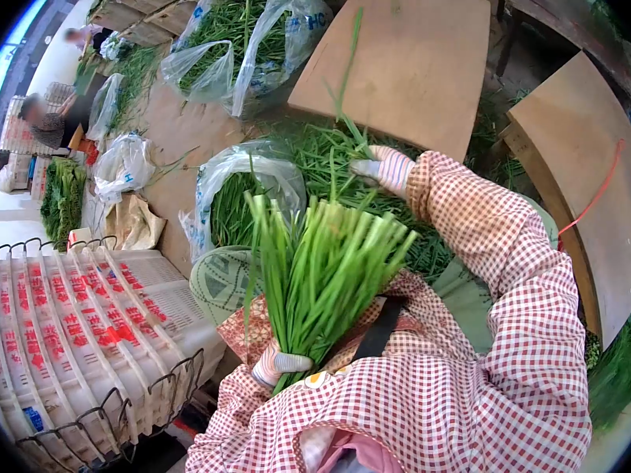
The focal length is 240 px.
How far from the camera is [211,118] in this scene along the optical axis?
960mm

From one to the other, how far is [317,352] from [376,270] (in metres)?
0.14

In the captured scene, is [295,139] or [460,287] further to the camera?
[295,139]

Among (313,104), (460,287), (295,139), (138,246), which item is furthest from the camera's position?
(138,246)

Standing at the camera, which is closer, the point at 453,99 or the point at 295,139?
the point at 453,99

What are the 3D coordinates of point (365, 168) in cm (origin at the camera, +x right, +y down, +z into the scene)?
(7.0, -9.6, 32.6)

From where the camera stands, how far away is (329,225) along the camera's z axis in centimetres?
30.1

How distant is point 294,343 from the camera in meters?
0.32

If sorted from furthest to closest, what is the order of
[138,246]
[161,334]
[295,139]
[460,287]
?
[138,246] > [295,139] > [161,334] > [460,287]

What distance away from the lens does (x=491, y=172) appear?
62.4cm

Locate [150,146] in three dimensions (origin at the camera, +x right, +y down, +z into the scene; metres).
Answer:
(-0.966, -0.524, 1.109)

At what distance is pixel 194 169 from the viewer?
0.98 metres

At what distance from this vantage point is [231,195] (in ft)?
2.59

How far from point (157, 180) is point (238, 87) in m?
0.83

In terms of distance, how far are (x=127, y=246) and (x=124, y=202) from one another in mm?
339

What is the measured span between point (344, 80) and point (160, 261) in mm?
1064

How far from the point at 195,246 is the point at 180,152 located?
54.9 cm

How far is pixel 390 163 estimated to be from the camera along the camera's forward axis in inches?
11.94

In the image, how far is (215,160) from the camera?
0.80m

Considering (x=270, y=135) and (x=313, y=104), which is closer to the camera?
(x=313, y=104)

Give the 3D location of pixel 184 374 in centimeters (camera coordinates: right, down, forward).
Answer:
(-41.1, 42.6, 58.4)

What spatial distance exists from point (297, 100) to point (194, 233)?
0.62 meters

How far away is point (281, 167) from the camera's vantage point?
2.171ft
